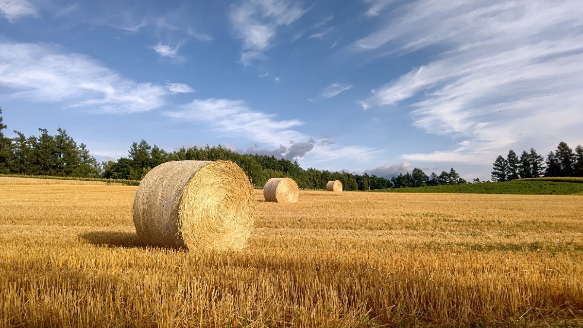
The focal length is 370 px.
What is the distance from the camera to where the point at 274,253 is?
6523 millimetres

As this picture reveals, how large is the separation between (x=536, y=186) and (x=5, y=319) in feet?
208

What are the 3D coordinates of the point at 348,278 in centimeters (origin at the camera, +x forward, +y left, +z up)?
(470, -72, -144)

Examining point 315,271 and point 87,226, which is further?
point 87,226

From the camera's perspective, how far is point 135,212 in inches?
325

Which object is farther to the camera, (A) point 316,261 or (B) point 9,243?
(B) point 9,243

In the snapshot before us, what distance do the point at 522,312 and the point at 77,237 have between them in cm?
902

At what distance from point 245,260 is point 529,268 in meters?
4.36

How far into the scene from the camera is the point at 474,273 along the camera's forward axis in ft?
17.4

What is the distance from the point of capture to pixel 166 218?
303 inches

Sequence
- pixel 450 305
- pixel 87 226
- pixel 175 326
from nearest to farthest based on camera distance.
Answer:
pixel 175 326
pixel 450 305
pixel 87 226

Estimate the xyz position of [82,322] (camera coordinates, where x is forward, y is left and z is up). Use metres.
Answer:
(3.41, 1.92, -1.45)

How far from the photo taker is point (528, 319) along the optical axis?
12.8 ft

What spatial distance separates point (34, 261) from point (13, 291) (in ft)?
7.48

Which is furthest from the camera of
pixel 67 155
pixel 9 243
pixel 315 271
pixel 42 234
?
pixel 67 155

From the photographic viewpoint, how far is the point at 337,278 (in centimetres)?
466

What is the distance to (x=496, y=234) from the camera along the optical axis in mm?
10500

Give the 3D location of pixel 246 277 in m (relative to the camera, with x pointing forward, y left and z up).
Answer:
(4.72, 0.58, -1.45)

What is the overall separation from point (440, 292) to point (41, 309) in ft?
13.7

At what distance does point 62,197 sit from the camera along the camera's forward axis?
26.2 meters

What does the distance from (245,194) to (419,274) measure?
5299 mm

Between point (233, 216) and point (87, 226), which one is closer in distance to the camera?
point (233, 216)

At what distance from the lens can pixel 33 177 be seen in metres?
51.4
